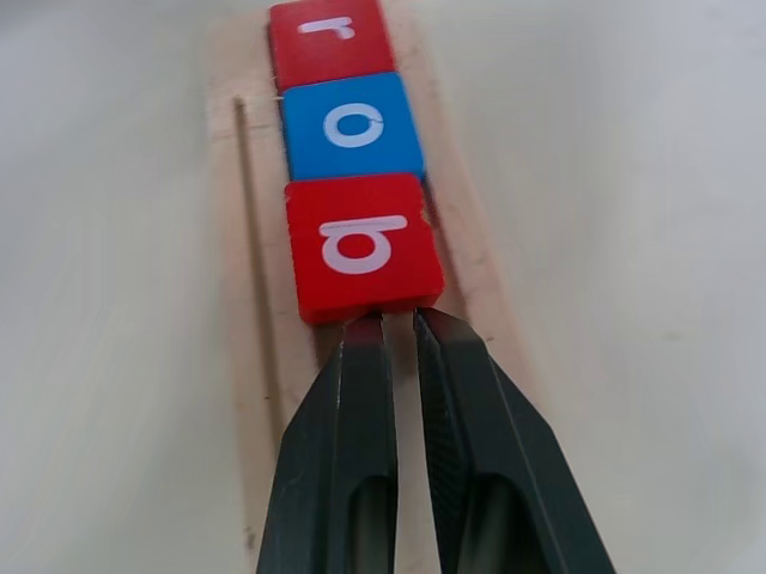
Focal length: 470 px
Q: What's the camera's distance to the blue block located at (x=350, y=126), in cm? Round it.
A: roughly 11 cm
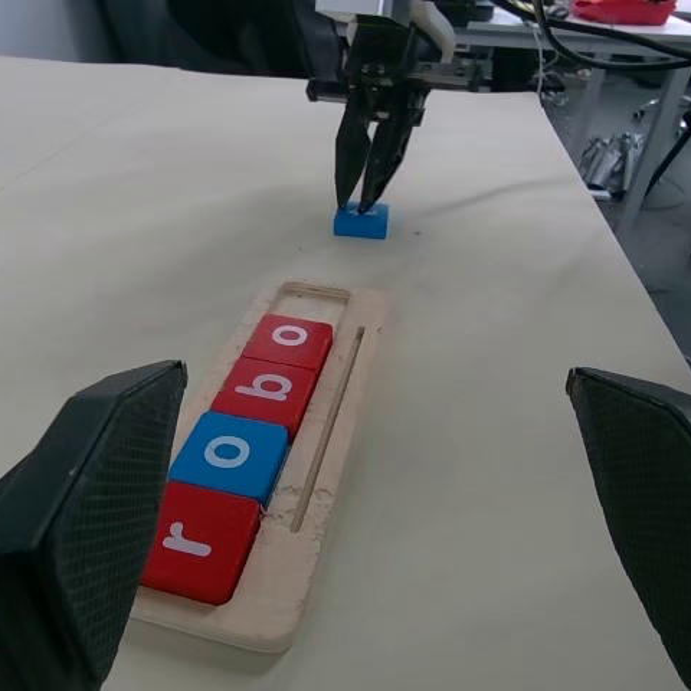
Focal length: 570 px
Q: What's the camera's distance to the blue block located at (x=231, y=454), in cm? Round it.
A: roughly 17 cm
